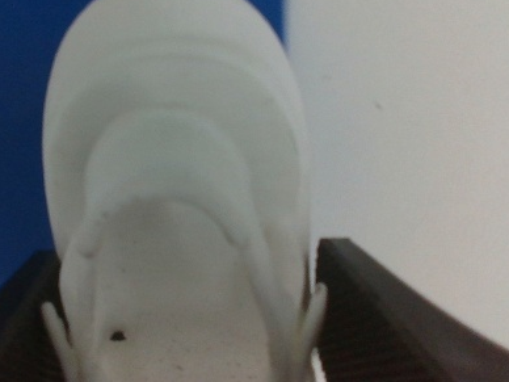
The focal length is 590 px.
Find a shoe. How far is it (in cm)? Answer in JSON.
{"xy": [172, 146], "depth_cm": 11.6}
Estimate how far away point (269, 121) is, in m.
0.145
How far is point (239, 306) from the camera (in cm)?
11.2
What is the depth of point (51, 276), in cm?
10.5
